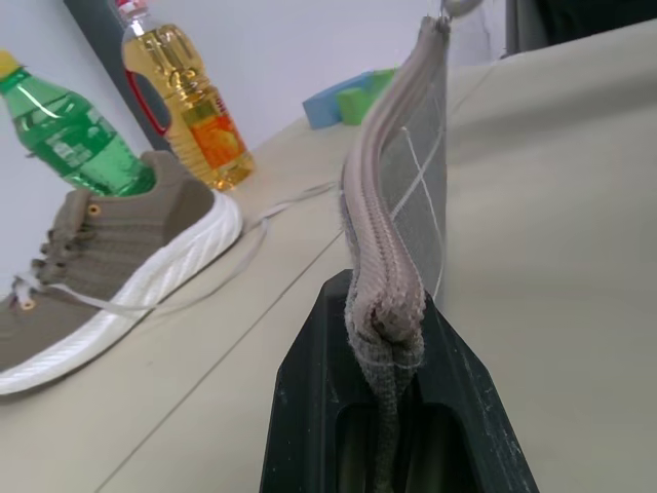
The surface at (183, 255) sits 35 cm from the camera.
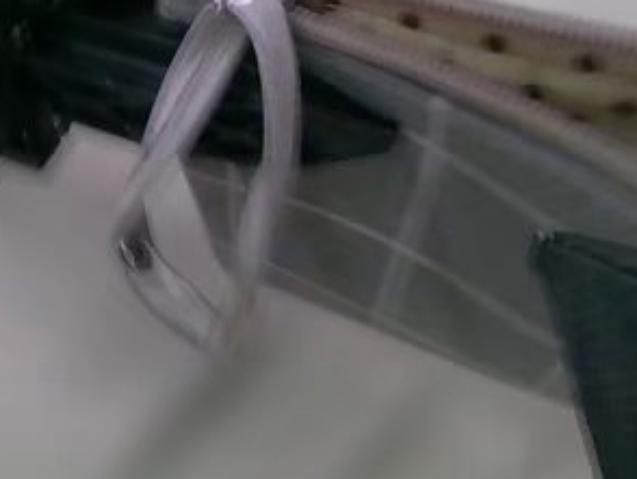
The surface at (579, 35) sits 14 cm from the camera.
